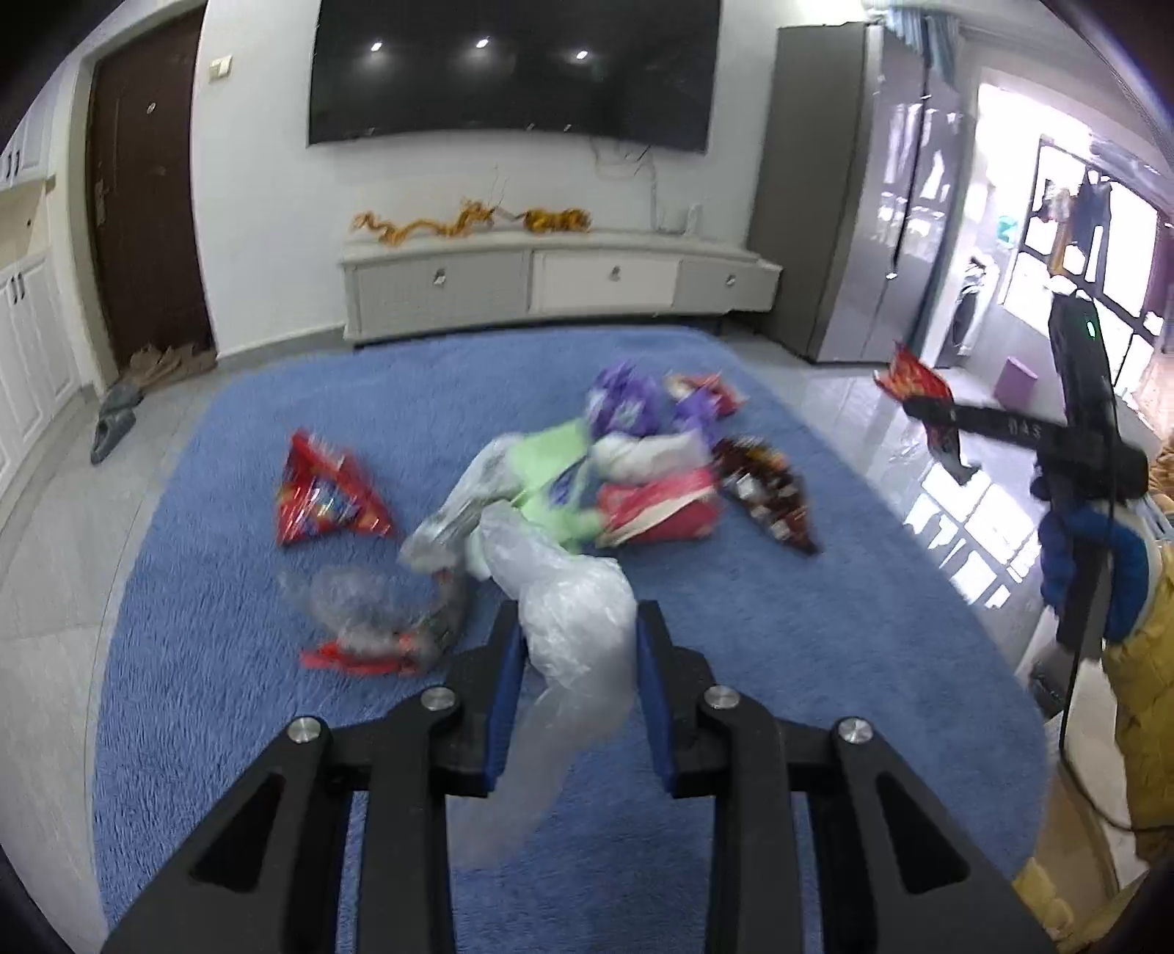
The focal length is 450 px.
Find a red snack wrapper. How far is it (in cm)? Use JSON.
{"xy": [674, 508], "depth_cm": 27.7}
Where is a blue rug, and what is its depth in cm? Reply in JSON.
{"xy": [862, 627], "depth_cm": 25.9}
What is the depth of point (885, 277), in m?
1.56
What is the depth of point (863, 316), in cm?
169.0
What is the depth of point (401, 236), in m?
1.25
